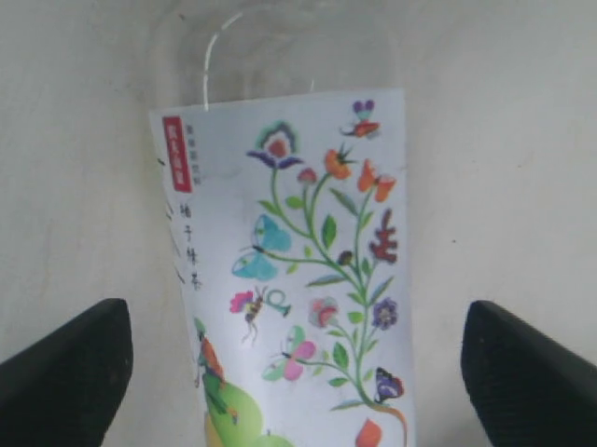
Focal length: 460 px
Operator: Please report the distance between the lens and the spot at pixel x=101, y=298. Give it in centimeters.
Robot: 15.0 centimeters
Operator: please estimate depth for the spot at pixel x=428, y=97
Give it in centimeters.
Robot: 17.7 centimeters
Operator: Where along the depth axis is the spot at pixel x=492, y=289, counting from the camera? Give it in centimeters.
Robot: 21.0 centimeters
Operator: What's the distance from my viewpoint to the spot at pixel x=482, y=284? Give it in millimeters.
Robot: 207 millimeters
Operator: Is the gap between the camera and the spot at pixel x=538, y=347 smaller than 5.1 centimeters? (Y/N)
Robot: N
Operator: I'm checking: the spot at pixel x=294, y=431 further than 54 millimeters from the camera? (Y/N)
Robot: Y
